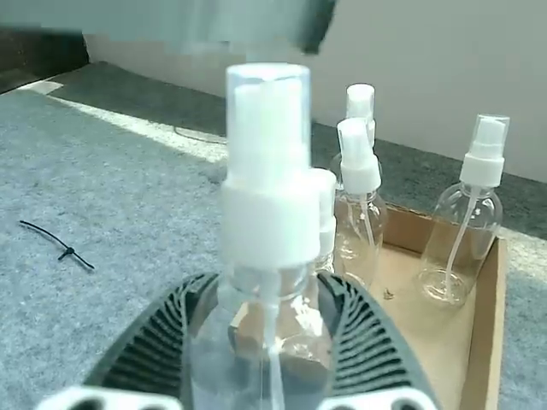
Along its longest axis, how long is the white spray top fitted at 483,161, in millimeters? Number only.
42
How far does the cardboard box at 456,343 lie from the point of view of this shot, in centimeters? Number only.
27.1
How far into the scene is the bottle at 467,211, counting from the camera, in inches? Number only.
9.8
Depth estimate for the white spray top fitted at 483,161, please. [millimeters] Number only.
229
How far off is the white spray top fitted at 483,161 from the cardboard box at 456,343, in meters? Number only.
0.130
